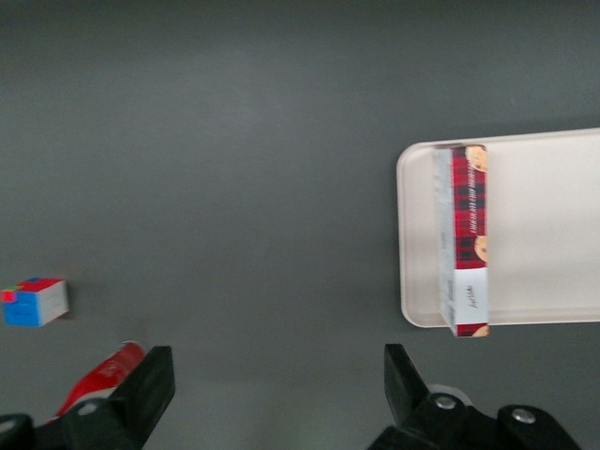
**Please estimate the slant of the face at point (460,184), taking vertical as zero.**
Approx. 88°

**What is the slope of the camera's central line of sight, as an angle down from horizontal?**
Approx. 78°

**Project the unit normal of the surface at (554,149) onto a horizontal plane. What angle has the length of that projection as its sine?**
Approx. 0°

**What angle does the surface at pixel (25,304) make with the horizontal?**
Approx. 1°

